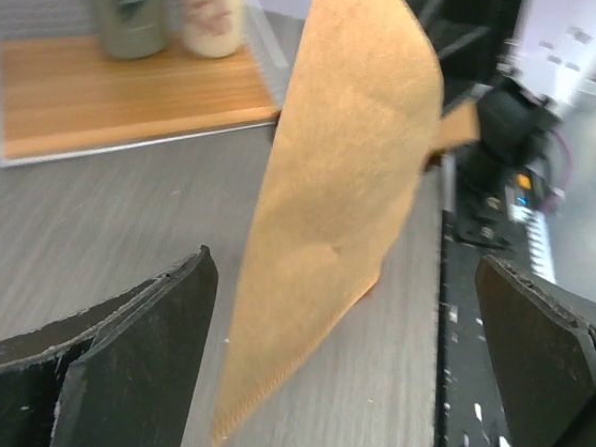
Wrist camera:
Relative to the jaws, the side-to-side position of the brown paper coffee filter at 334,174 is 0.2 centimetres to the left.
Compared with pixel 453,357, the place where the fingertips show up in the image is higher.
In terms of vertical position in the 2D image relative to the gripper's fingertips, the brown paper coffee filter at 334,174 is further up.
